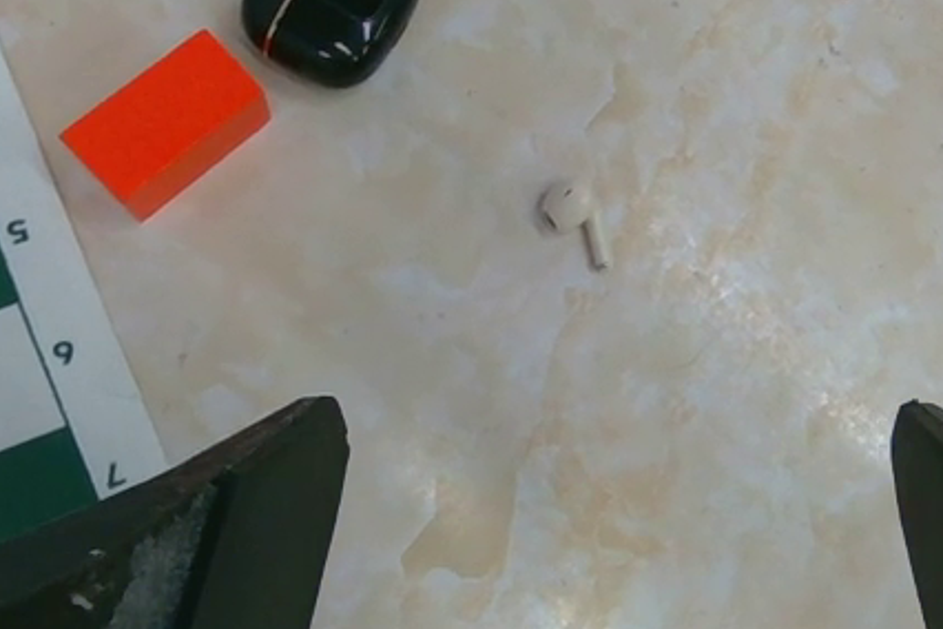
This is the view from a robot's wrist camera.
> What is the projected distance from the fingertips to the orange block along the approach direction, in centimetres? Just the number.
13.1
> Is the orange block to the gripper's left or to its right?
left
